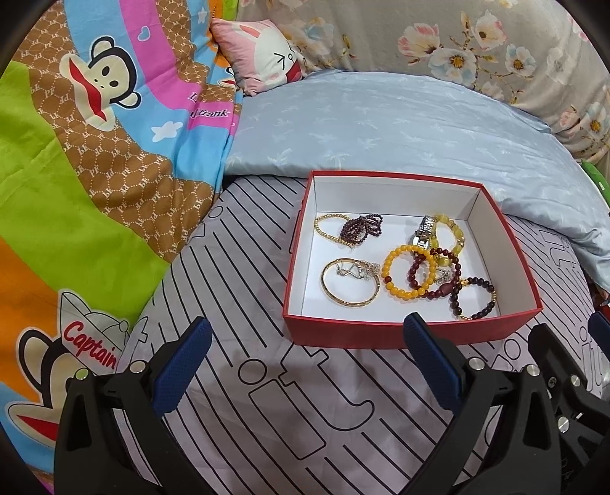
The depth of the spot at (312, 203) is 10.4 in.
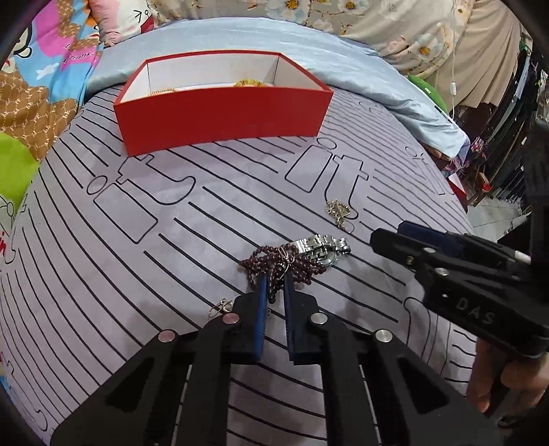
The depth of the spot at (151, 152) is 7.3 in.
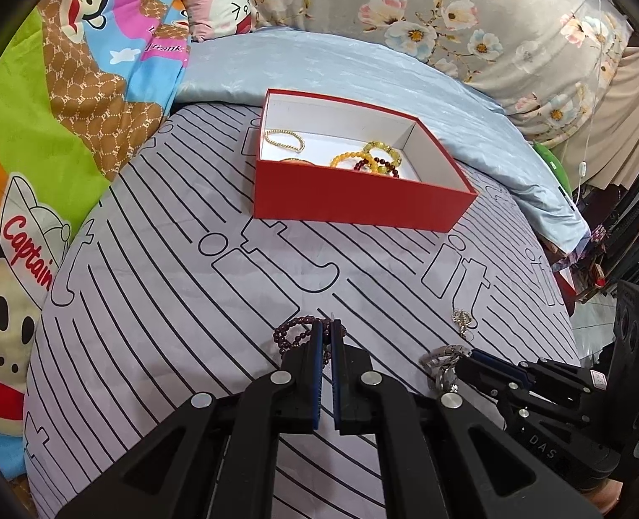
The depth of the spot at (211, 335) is 6.5 in.
